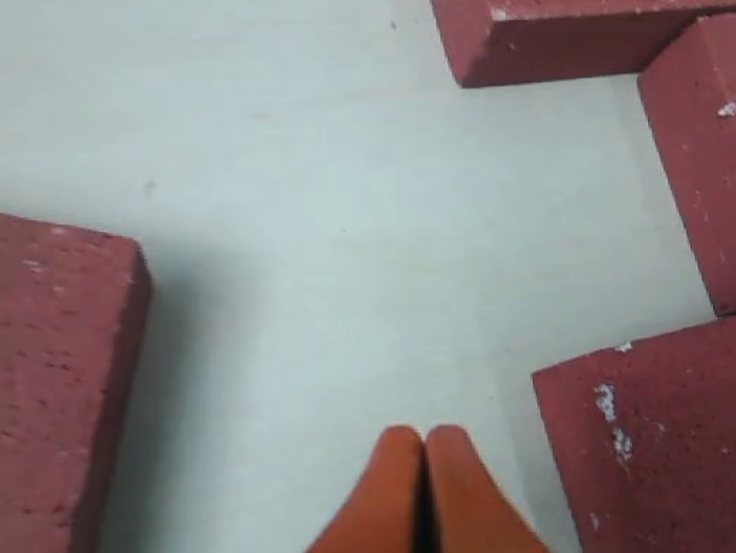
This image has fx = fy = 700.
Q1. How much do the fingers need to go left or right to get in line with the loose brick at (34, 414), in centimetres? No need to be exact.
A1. Left: 11 centimetres

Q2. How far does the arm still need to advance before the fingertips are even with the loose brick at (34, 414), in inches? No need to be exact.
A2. 3 inches

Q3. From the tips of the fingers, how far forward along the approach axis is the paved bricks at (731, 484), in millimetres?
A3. 103 millimetres

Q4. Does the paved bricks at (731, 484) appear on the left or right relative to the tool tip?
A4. Right

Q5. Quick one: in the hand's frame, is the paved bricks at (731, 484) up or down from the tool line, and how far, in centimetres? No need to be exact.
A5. Down: 7 centimetres

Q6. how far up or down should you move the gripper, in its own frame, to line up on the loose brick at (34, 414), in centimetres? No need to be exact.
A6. Down: 3 centimetres

